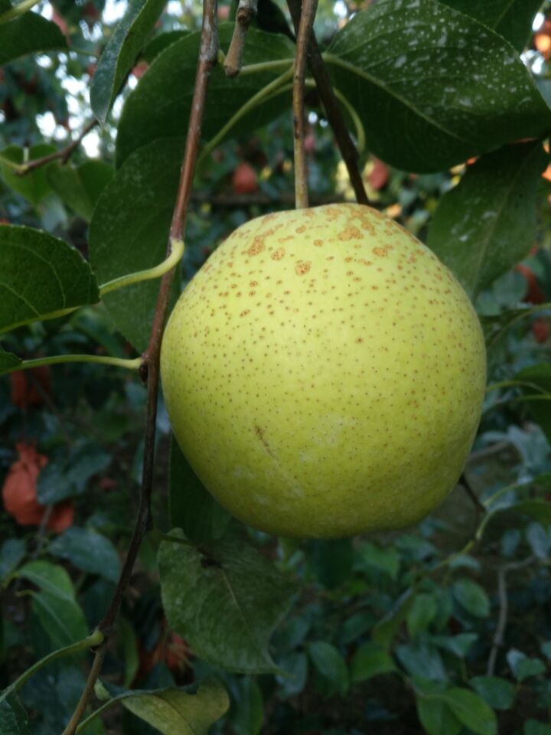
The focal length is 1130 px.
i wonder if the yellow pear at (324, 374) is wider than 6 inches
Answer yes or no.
No.
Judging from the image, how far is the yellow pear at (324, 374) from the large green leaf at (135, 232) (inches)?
4.4
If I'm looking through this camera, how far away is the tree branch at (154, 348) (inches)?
12.0
